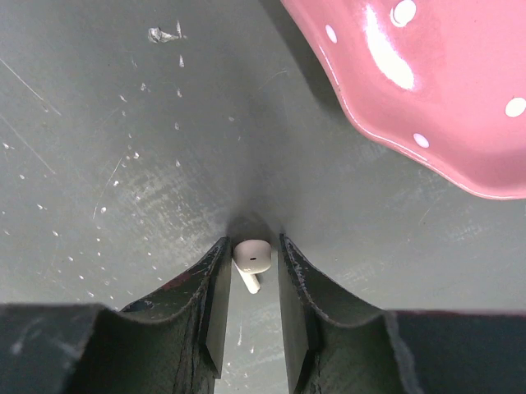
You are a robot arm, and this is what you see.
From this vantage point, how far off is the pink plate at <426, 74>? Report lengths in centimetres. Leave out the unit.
10.6
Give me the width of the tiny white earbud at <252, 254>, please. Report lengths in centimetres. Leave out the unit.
1.5
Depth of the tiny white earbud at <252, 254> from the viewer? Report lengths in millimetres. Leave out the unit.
141
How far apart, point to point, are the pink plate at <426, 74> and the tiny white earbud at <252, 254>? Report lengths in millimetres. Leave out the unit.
95
